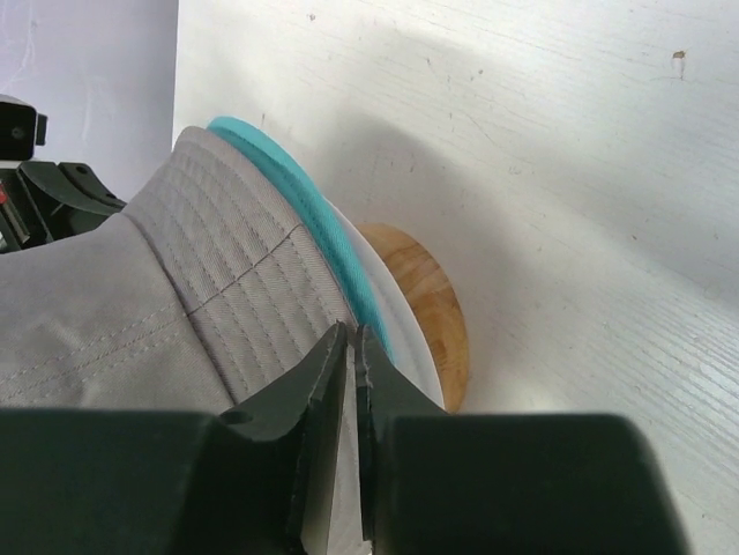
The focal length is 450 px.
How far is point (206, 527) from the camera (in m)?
0.033
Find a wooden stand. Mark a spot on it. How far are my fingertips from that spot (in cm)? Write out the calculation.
Where the fingertips would meet: pixel (350, 334), depth ≈ 14.9 cm
Wooden stand: pixel (424, 283), depth ≈ 25.6 cm
Ahead = object depth - fingertip depth = 25.6 - 14.9 = 10.7 cm
Right of the fingertips ≈ 3.7 cm
Down from the fingertips ≈ -1.7 cm
Distance = sqrt(ahead^2 + right^2 + down^2) = sqrt(10.7^2 + 3.7^2 + (-1.7)^2) = 11.4 cm
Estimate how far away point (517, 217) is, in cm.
22.6
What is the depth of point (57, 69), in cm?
49.8
